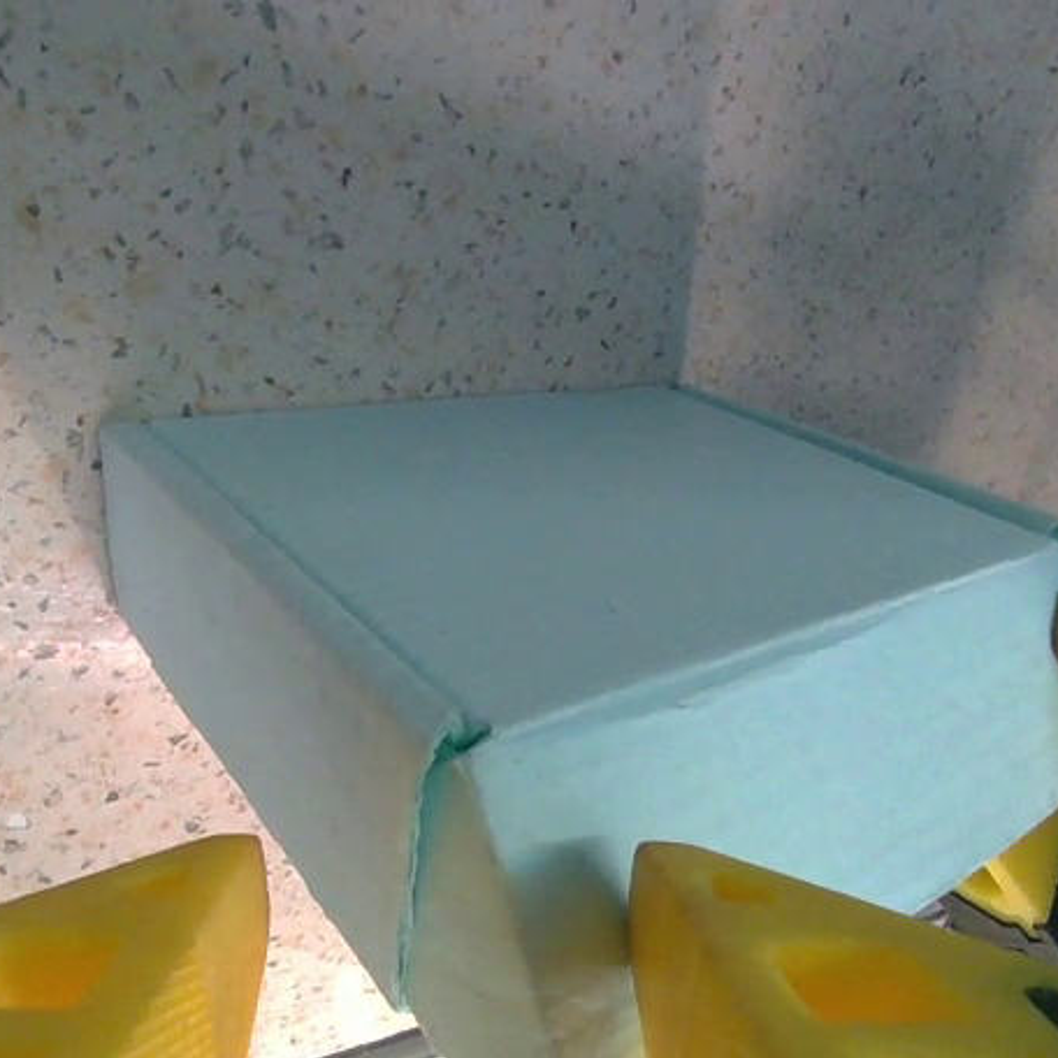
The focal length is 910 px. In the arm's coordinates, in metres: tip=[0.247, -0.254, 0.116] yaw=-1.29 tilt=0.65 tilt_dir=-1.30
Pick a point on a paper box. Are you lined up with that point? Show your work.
Paper box: at (493, 643)
Spot straight below the gripper: (419, 859)
Error right in the image ≈ 0.019 m
Error up in the image ≈ 0.014 m
Image right, in the arm's axes = (cos(yaw), sin(yaw)) = (cos(-1.29), sin(-1.29)) = (0.277, -0.961)
Image up, in the arm's axes = (-sin(yaw), cos(yaw)) = (0.961, 0.277)
Move = error right × image right + error up × image up = 0.019 × (0.277, -0.961) + 0.014 × (0.961, 0.277) = (0.019, -0.014) m
Target = tip + move = (0.247, -0.254) + (0.019, -0.014) = (0.266, -0.268) m
Length of the move = √(0.019² + (-0.014)²) = 0.024 m
Lined up (within 0.02 m)? 0.024 ≥ 0.02, so no
